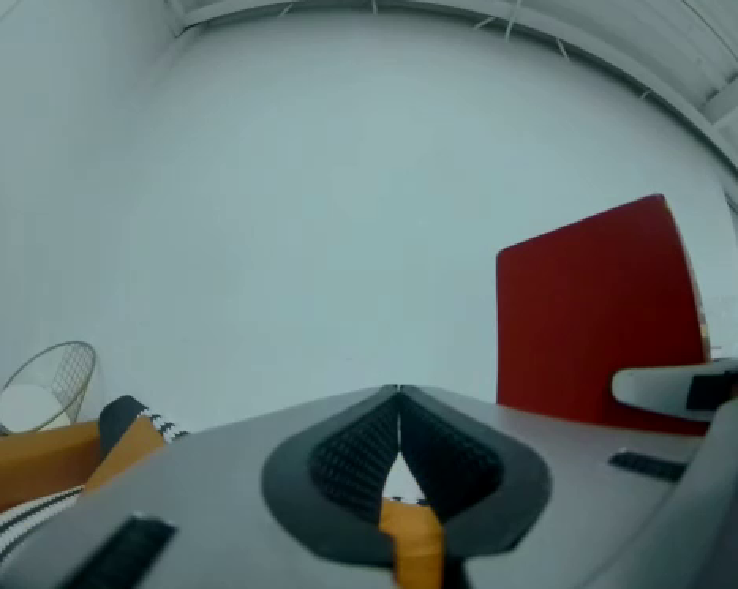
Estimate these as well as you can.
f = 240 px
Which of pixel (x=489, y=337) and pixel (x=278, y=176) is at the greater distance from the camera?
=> pixel (x=278, y=176)
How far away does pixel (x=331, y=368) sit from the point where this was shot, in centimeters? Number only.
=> 65.2
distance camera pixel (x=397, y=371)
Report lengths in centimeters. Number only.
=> 63.2
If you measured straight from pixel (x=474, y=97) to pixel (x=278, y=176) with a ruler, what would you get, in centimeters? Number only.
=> 81.6
